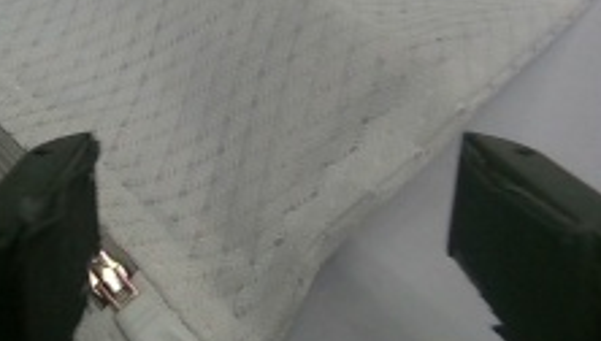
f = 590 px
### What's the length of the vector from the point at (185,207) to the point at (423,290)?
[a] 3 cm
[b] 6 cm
[b] 6 cm

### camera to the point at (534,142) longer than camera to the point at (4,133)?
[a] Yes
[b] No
[a] Yes

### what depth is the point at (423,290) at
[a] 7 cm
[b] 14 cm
[b] 14 cm

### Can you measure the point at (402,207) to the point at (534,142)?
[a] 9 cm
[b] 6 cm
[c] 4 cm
[c] 4 cm

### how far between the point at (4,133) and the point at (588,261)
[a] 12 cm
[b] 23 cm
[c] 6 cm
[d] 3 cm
[a] 12 cm

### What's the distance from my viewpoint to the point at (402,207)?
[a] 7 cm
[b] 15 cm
[b] 15 cm

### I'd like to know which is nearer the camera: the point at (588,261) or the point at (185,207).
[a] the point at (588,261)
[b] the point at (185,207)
[a] the point at (588,261)

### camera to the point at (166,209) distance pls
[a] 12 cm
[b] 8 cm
[a] 12 cm

